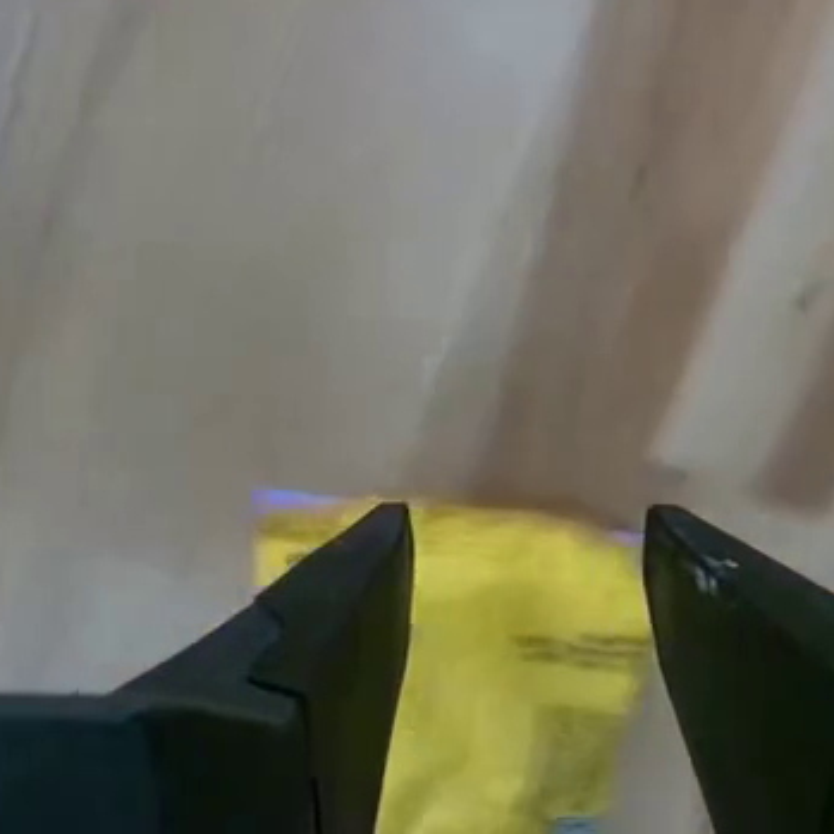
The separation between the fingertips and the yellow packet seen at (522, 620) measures 3 cm.
